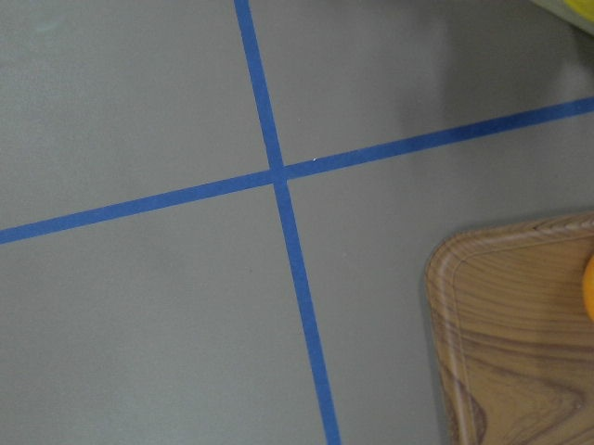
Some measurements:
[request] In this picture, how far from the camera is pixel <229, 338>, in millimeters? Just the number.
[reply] 311
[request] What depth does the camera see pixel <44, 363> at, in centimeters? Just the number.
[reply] 31.9
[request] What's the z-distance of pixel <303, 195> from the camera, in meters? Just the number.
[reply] 0.310
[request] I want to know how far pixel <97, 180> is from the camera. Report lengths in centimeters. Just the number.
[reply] 31.9
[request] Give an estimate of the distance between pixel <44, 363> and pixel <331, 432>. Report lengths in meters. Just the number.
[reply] 0.217
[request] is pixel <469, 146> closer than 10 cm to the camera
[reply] no
